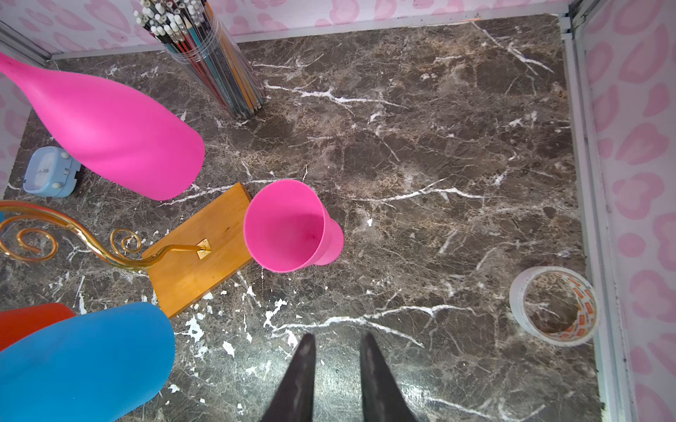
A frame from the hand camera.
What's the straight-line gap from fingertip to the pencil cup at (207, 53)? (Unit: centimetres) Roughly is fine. 38 cm
